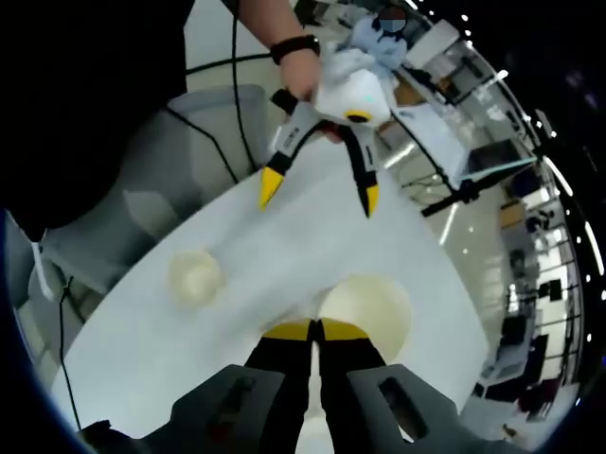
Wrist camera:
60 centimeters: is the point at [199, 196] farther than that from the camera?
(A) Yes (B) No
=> (B)
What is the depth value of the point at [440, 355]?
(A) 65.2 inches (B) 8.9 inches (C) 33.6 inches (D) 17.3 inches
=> (D)
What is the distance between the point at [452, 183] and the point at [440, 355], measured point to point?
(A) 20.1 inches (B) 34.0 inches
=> (A)
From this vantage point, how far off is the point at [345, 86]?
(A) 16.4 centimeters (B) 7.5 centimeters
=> (A)
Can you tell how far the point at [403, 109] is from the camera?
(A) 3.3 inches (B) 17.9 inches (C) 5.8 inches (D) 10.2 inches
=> (B)
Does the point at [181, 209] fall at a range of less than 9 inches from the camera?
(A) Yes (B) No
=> (B)
